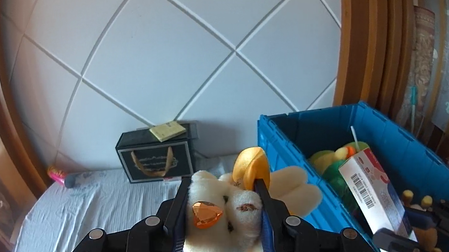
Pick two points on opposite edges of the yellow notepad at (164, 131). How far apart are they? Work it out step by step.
Real size: about 10.7 cm
Opposite edges: (154, 136), (181, 125)
Size in pixels = sqrt((181 - 154)^2 + (136 - 125)^2) = 29 px
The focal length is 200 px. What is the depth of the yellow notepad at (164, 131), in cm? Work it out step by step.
Depth = focal length * real size / size in pixels = 200 * 10.7 / 29 = 73.8 cm
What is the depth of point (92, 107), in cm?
65.3
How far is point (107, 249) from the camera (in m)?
0.061
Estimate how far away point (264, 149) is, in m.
0.475
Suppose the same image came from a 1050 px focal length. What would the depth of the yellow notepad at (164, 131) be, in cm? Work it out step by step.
Depth = focal length * real size / size in pixels = 1050 * 10.7 / 29 = 387.4 cm
